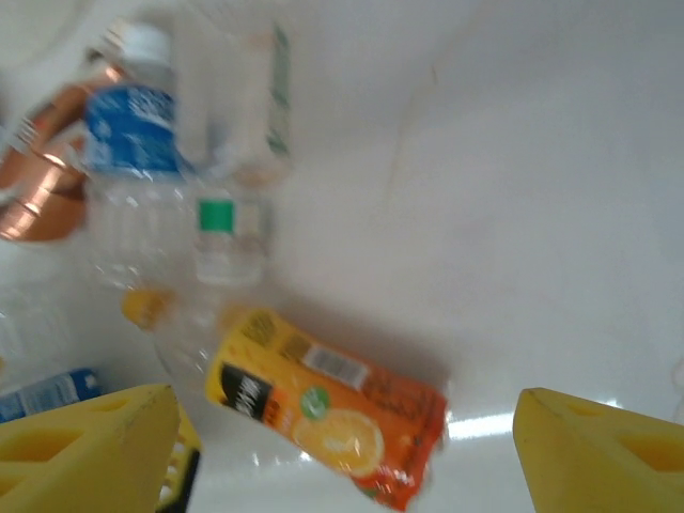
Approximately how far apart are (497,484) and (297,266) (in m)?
0.18

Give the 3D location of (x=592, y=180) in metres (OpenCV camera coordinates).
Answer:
(0.137, -0.042, 0.226)

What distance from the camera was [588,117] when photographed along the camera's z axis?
22.6cm

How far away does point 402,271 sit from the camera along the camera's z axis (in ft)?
0.84

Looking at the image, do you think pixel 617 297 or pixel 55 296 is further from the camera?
pixel 55 296

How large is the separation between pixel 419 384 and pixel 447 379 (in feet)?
0.09

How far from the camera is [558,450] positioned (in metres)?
0.08

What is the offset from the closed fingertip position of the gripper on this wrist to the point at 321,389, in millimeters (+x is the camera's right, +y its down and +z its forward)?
(-11, 35, 123)

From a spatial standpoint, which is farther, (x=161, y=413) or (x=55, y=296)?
(x=55, y=296)

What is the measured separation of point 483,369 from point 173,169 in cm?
22.0

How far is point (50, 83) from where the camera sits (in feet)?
1.07

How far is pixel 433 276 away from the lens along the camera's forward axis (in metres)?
0.25

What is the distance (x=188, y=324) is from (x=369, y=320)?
0.354 ft

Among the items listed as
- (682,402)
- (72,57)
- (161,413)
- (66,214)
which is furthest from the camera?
(72,57)

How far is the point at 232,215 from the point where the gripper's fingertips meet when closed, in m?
0.17

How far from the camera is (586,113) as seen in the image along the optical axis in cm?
22.6

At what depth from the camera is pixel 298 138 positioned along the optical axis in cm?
27.2

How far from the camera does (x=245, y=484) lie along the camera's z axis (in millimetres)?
292

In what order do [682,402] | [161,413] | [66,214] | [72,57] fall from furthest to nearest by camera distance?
[72,57] > [66,214] > [682,402] > [161,413]

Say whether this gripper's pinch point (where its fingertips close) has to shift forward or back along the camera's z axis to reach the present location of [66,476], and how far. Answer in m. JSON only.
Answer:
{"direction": "back", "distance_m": 0.035}

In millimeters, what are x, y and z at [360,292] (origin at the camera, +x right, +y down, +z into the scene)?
(13, 22, 265)

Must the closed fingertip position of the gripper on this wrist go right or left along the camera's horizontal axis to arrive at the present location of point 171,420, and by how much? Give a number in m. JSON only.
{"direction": "left", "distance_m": 0.039}

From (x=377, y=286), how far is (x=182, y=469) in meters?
0.14

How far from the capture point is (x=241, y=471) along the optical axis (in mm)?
292

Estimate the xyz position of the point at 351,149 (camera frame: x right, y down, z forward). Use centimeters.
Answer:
(0.7, -6.7, 26.3)

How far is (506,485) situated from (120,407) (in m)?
0.24

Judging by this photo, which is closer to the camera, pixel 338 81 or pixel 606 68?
pixel 606 68
